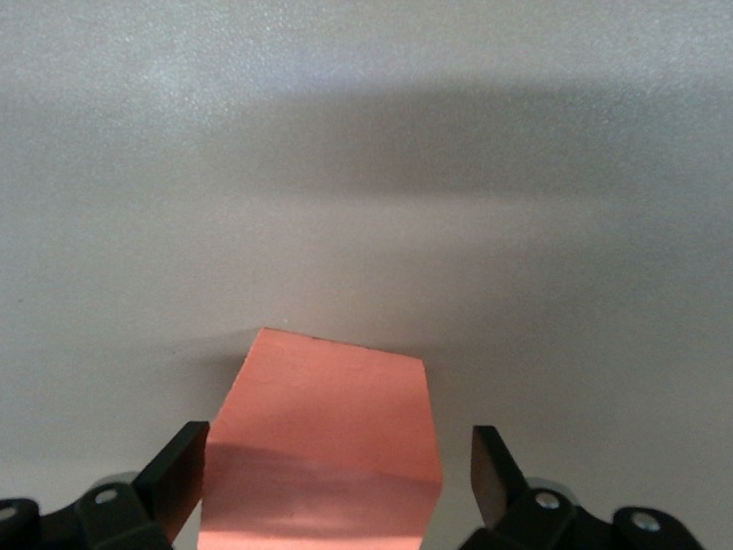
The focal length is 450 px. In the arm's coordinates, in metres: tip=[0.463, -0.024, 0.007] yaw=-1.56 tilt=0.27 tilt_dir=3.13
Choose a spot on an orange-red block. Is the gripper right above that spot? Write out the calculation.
Orange-red block: at (322, 447)
Spot straight below the gripper: (344, 419)
Gap right in the image ≈ -0.002 m
Gap up in the image ≈ 0.035 m (measured parallel to the ground, though from here the point appears below the landing spot)
Image right, in the arm's axes = (cos(yaw), sin(yaw)) = (cos(-1.56), sin(-1.56)) = (0.011, -1.000)
Image up, in the arm's axes = (-sin(yaw), cos(yaw)) = (1.000, 0.011)
Move = gap right × image right + gap up × image up = -0.002 × (0.011, -1.000) + 0.035 × (1.000, 0.011) = (0.035, 0.002) m
New position = tip + move = (0.463, -0.024) + (0.035, 0.002) = (0.498, -0.022) m
Length of the move = √(0.035² + 0.002²) = 0.035 m
Lined up (within 0.02 m)? 0.035 ≥ 0.02, so no
